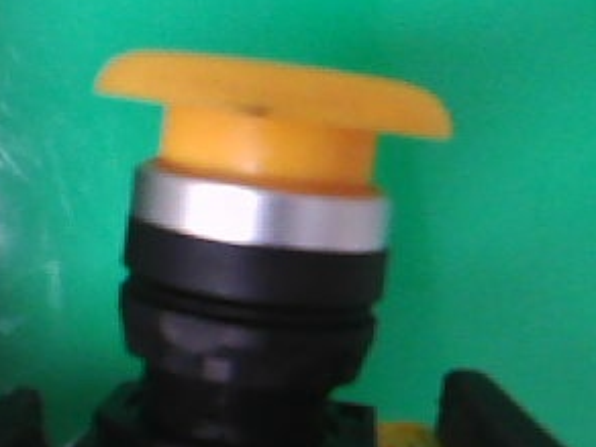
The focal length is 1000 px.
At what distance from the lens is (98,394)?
0.627ft

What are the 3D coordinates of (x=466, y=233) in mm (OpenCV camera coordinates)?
(34, 2, 206)

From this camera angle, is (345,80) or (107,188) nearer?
(345,80)

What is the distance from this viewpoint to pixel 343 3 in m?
0.200

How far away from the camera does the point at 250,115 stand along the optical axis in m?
0.106

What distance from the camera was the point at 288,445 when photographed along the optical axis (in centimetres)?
10.8

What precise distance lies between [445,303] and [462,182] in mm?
25

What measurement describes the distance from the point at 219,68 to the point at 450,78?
0.352ft

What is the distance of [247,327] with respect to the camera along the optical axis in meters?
0.105

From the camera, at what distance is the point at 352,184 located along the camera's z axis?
0.364 feet

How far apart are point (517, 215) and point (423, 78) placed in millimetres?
34

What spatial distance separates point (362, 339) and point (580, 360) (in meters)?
0.114

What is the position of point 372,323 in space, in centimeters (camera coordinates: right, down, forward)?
(0.8, 1.1, 11.4)

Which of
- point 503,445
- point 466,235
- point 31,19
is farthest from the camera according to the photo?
point 466,235

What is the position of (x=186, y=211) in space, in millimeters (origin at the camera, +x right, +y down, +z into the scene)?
(-12, -1, 106)

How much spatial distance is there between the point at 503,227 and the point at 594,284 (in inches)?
0.90

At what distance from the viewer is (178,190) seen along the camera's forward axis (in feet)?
0.350

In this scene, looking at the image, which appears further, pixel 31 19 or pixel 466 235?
pixel 466 235

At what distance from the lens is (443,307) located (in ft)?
0.675

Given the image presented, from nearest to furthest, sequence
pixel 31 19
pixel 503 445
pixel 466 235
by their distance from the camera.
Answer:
1. pixel 503 445
2. pixel 31 19
3. pixel 466 235

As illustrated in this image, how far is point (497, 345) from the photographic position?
0.684 feet

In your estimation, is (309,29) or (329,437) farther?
(309,29)
